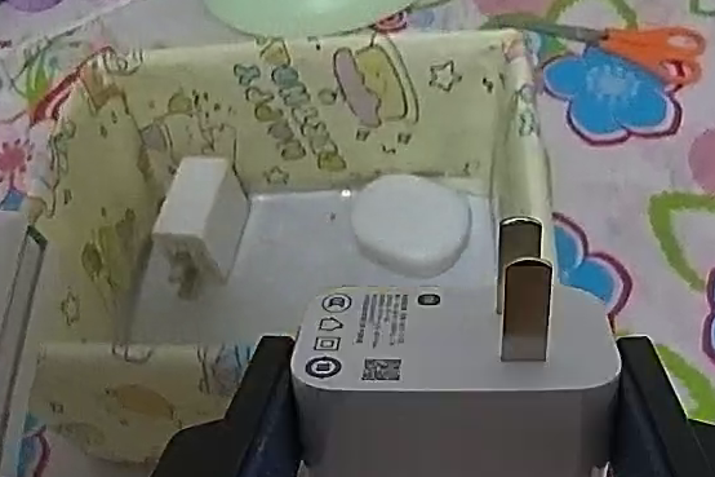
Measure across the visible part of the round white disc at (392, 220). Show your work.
True size ~ 5.4 cm
Edges: (350, 210), (467, 240)
Apparent size = sqrt((467 - 350)**2 + (240 - 210)**2) = 121 px
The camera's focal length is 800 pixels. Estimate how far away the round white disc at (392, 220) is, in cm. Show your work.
Depth = focal length * true size / apparent size = 800 * 5.4 / 121 = 35.7 cm
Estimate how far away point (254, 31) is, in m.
0.488
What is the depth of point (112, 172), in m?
0.332
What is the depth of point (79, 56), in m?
0.490
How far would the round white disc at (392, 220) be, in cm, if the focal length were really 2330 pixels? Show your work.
Depth = focal length * true size / apparent size = 2330 * 5.4 / 121 = 104.0 cm
